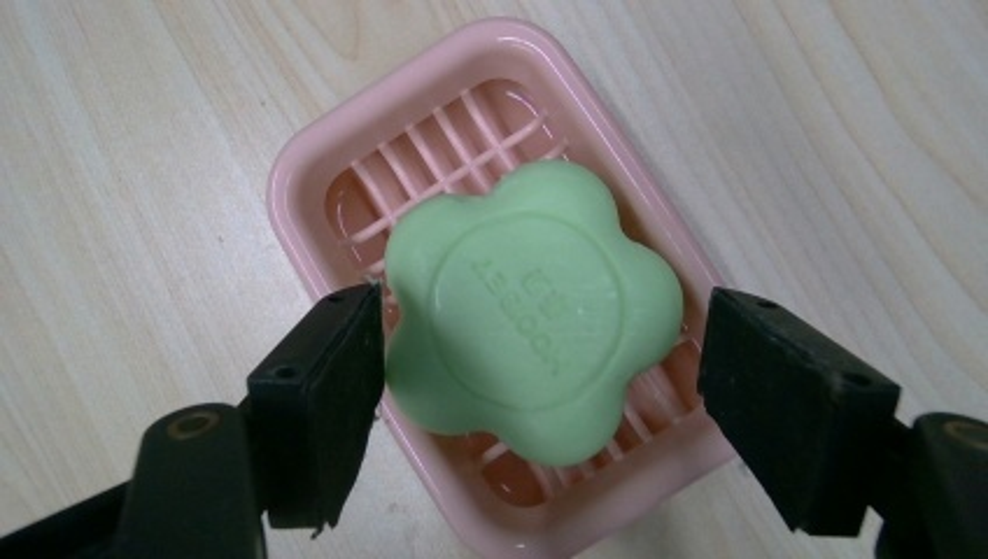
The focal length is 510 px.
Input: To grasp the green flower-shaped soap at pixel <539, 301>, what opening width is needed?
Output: 5.9 cm
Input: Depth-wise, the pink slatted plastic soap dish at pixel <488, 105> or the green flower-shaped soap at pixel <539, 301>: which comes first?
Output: the green flower-shaped soap
